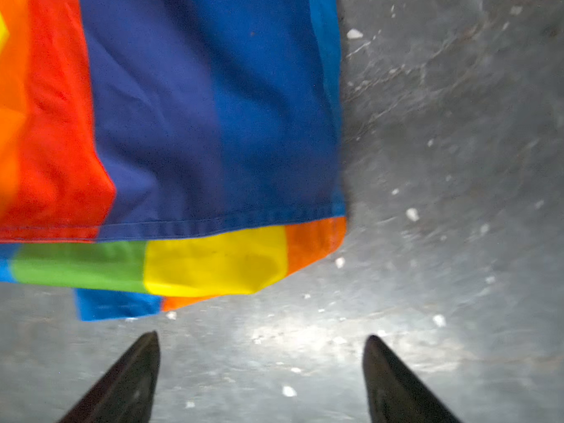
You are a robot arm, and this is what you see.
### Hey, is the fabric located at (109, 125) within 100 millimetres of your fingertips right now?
no

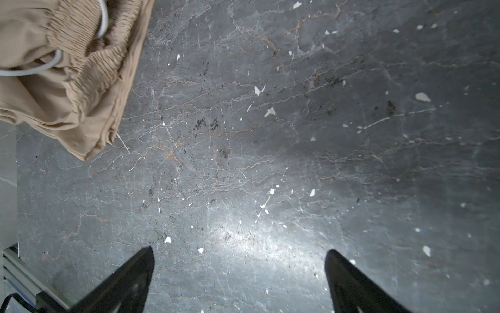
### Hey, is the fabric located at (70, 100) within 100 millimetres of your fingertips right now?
no

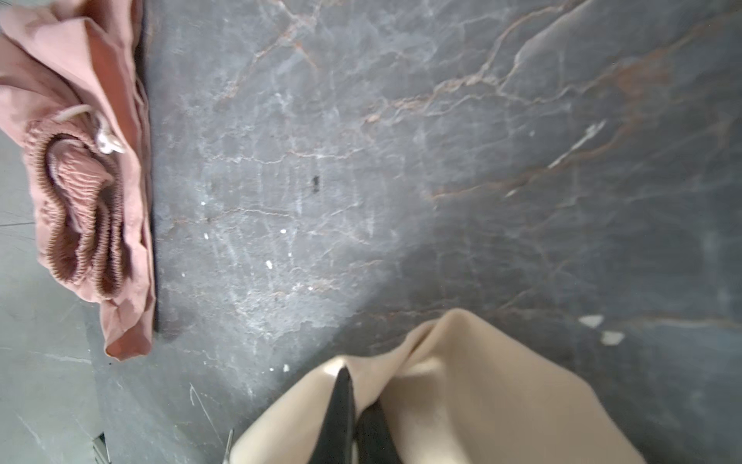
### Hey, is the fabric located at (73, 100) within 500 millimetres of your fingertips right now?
yes

